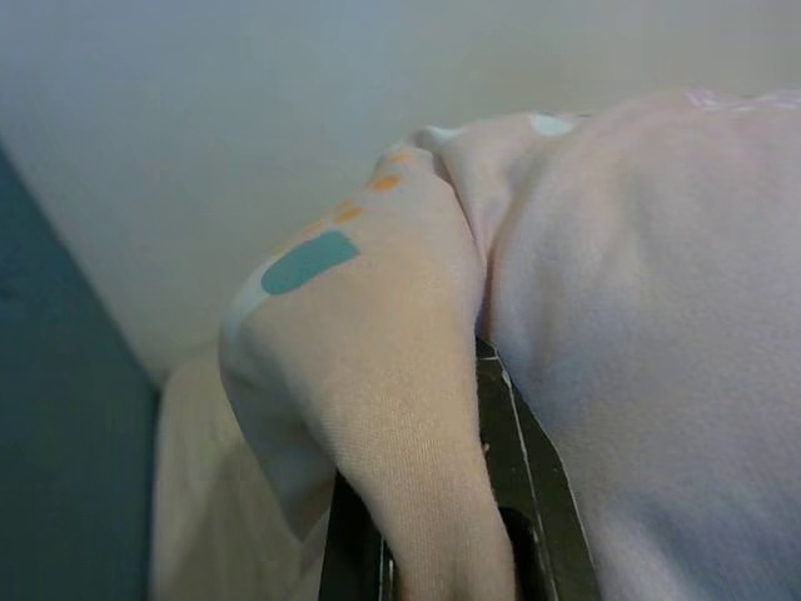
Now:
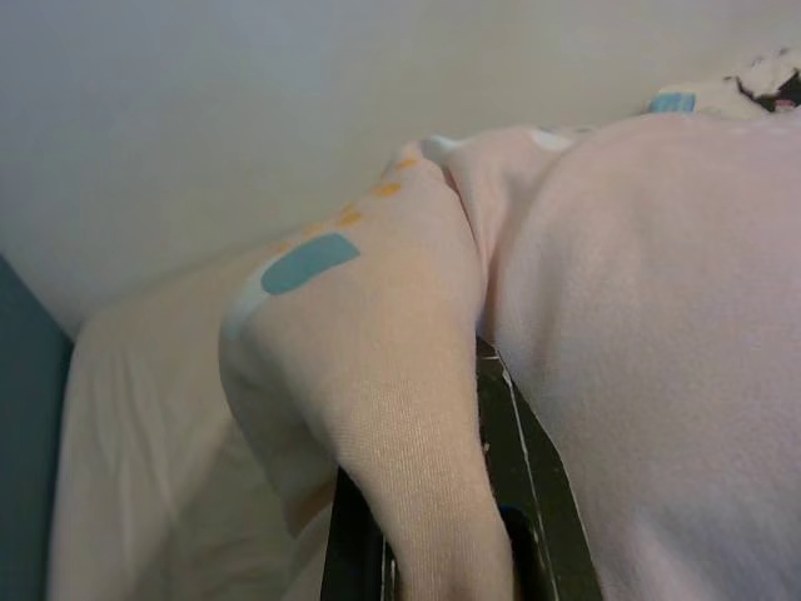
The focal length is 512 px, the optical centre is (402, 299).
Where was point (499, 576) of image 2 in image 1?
on the gripper
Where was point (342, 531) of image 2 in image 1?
on the gripper
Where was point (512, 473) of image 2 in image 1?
on the gripper
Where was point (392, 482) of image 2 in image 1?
moved
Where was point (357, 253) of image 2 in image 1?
moved
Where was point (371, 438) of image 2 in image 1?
moved
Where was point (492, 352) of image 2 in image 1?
on the gripper
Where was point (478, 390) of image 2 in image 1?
on the gripper
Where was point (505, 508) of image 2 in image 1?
on the gripper
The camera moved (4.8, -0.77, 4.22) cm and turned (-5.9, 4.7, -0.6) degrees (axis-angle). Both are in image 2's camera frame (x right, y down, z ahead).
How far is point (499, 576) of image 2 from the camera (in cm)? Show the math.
Match in image 1: it moves with the camera, so can't triangulate
Estimated depth: about 5.8 cm
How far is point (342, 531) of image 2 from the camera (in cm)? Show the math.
Match in image 1: it moves with the camera, so can't triangulate
Estimated depth: about 6.0 cm
